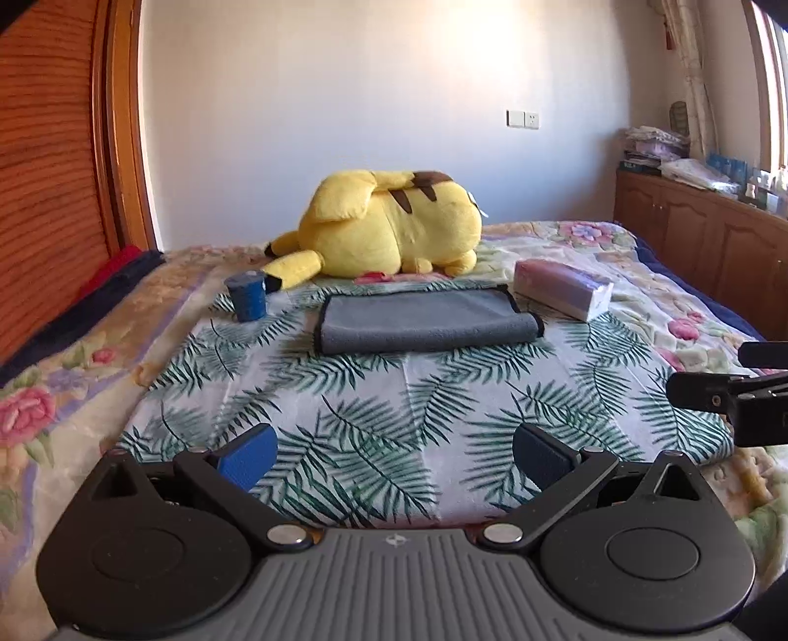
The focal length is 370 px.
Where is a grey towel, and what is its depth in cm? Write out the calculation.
Position in the image: (424, 323)
Opposite edges: (316, 327), (535, 316)
Apparent size = √((535 - 316)² + (327 - 316)²) = 219 px
Physical size ≈ 28.5 cm
Depth = focal length · physical size / apparent size = 370 · 28.5 / 219 = 48.2 cm
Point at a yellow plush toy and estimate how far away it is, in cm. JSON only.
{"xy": [394, 227], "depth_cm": 72.3}
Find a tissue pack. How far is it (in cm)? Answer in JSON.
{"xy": [567, 289], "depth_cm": 52.8}
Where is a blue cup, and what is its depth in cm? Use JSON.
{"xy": [246, 296], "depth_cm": 52.1}
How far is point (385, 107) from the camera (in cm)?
145.8
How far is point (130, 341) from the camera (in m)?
0.491
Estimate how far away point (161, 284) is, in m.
0.672
